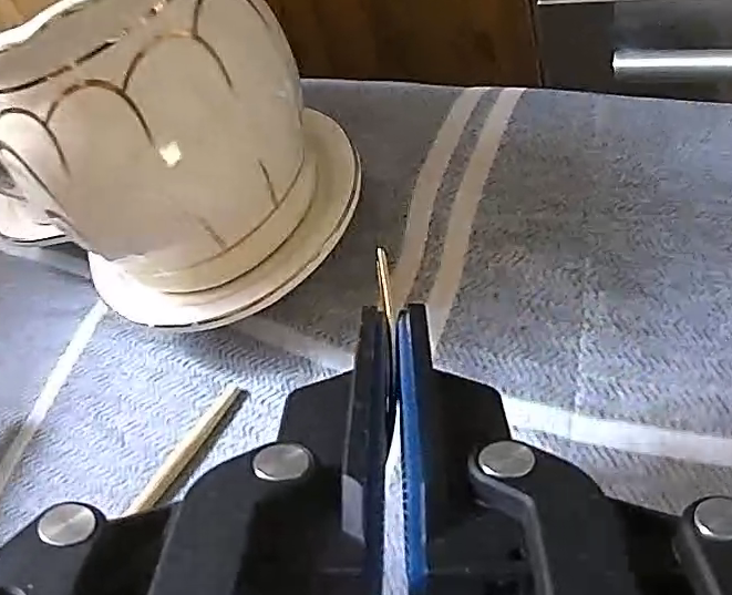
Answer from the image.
**Question:** Quick one: depth of the point at column 255, row 465 (millimeters)? No need to be exact.
**Answer:** 85

**Question:** Compare the depth of the point at column 669, row 249 and the point at column 258, row 471. Which is farther?
**Answer:** point at column 669, row 249

**Question:** depth check: the point at column 470, row 80 vs the point at column 336, row 423, which is farther
**Answer:** point at column 470, row 80

